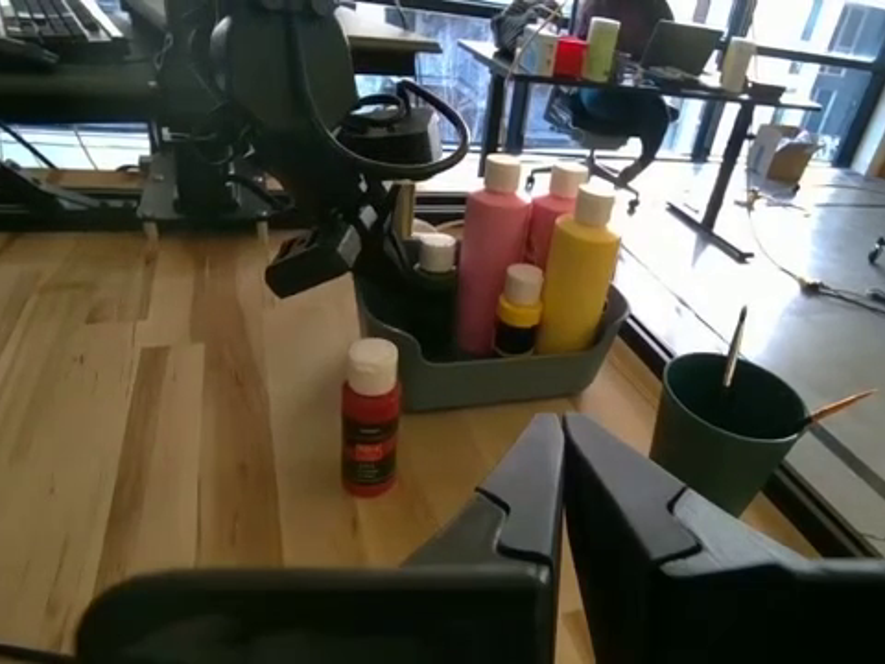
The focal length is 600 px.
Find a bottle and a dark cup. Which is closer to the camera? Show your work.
Bottle: pixel (585, 246), depth ≈ 41.8 cm
Dark cup: pixel (716, 463), depth ≈ 32.2 cm
Compare the depths: 32.2 < 41.8
Closer: dark cup
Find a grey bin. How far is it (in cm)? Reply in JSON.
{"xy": [487, 380], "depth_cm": 43.9}
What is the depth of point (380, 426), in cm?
34.2
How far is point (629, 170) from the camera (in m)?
3.27
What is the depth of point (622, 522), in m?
0.07
